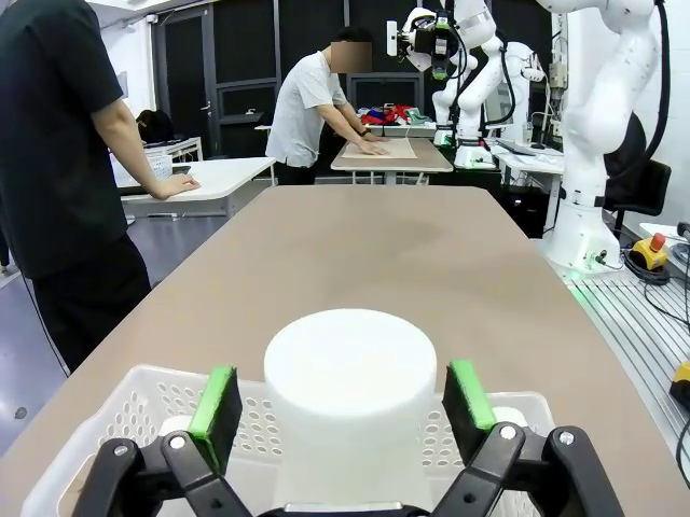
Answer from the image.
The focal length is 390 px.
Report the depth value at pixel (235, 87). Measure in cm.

472.1 cm

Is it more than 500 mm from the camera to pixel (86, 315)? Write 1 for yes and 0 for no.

1

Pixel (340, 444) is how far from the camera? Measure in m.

0.107 m

